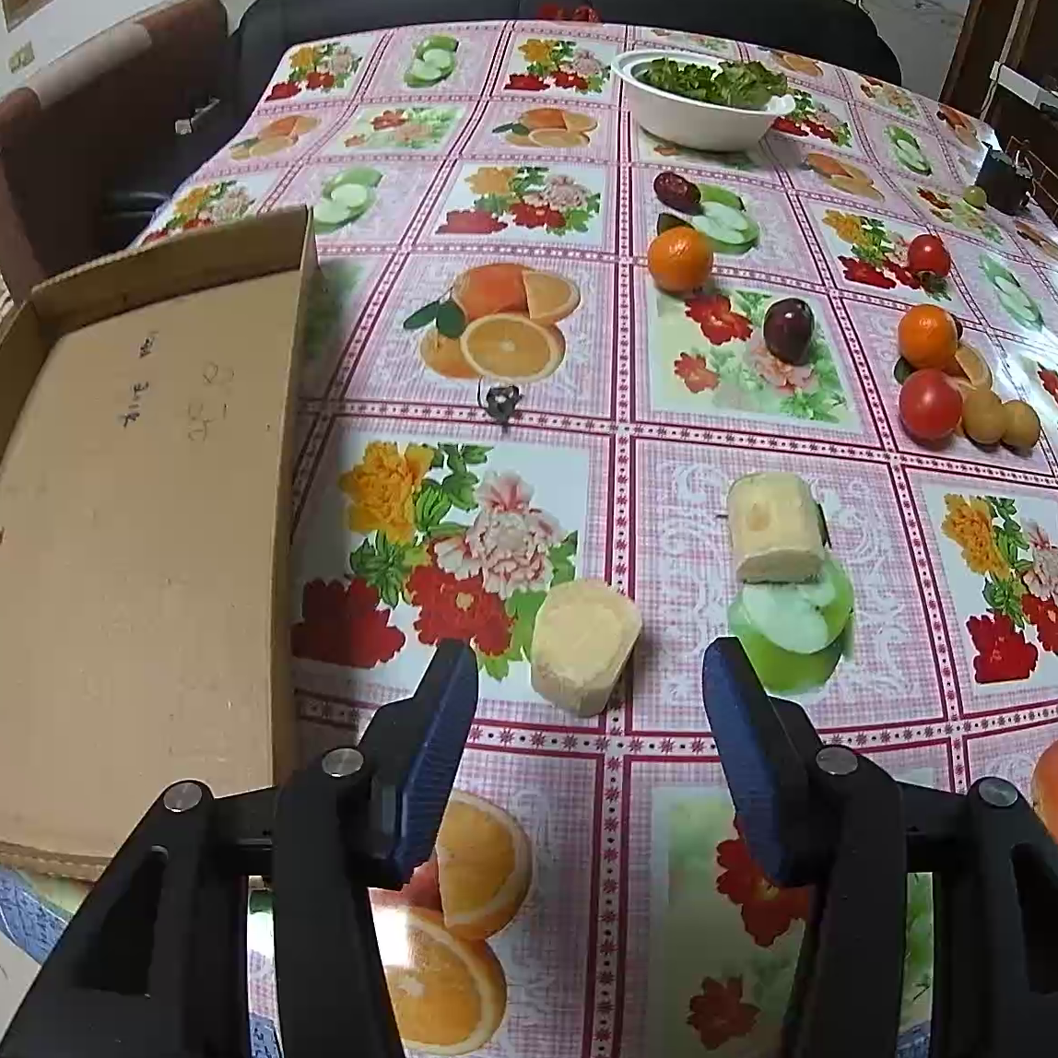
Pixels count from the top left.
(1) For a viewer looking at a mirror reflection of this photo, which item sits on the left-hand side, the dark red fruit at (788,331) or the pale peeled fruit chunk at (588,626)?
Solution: the dark red fruit
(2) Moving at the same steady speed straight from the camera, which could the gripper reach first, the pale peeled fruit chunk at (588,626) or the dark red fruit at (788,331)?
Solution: the pale peeled fruit chunk
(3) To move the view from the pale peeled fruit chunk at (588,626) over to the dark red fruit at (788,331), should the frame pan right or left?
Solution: right
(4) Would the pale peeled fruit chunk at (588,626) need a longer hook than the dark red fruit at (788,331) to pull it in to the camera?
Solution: no
